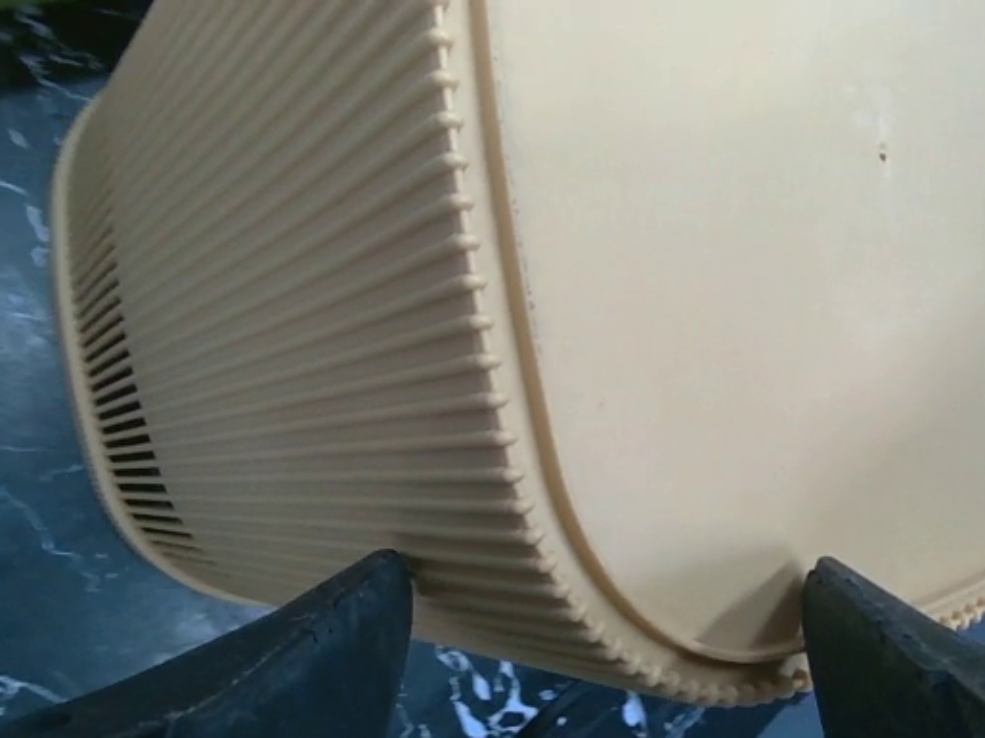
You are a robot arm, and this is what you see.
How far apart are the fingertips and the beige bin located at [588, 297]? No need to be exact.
About 5 cm
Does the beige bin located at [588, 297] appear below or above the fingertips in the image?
Above
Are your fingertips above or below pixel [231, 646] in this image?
Above
